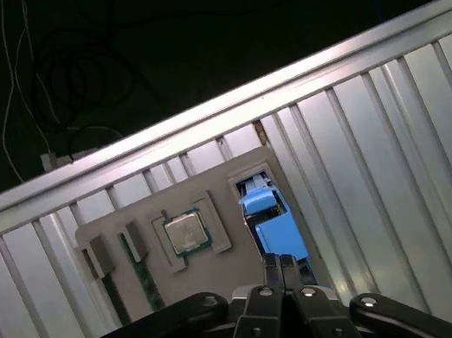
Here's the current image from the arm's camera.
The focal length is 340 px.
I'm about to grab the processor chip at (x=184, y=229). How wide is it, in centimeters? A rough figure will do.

I'd estimate 3 cm.

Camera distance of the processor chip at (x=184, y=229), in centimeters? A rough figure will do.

It's roughly 32 cm from the lens.

